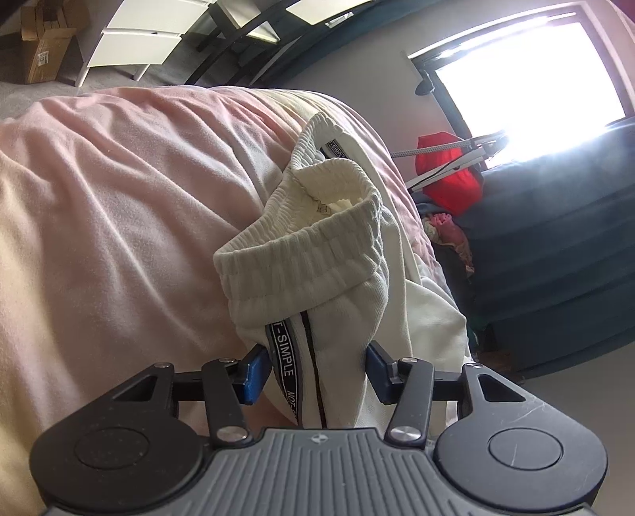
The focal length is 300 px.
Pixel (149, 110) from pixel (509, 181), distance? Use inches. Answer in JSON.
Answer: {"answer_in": 67.5}
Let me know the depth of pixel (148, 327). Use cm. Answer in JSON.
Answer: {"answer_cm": 13.8}
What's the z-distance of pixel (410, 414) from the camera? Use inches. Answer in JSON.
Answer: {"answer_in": 2.7}
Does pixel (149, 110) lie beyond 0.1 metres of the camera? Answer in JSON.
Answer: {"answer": true}
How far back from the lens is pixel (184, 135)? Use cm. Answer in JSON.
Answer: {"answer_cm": 20.1}
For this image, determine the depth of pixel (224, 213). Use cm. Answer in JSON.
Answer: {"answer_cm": 20.2}
